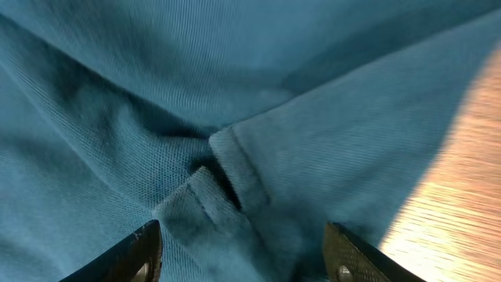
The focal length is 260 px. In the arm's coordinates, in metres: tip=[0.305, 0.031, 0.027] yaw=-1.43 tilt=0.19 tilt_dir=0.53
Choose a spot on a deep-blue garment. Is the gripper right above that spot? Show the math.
Deep-blue garment: at (239, 118)
Spot straight below the gripper: (252, 200)
Gap right in the image ~ -0.007 m
Gap up in the image ~ 0.036 m
Image right, in the arm's axes = (cos(yaw), sin(yaw)) = (cos(-1.43), sin(-1.43)) = (0.140, -0.990)
Image up, in the arm's axes = (-sin(yaw), cos(yaw)) = (0.990, 0.140)
Move = gap right * image right + gap up * image up = -0.007 * (0.140, -0.990) + 0.036 * (0.990, 0.140) = (0.035, 0.012) m
Target = tip + move = (0.305, 0.031) + (0.035, 0.012) = (0.340, 0.043) m
Length of the move = sqrt(0.035**2 + 0.012**2) = 0.037 m
Lined up (within 0.02 m)? 0.037 >= 0.02, so no
